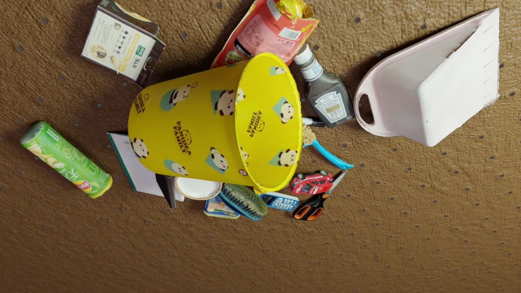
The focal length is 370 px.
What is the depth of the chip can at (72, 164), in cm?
88.4
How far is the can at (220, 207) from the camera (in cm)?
100.2
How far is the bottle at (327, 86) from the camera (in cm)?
75.3
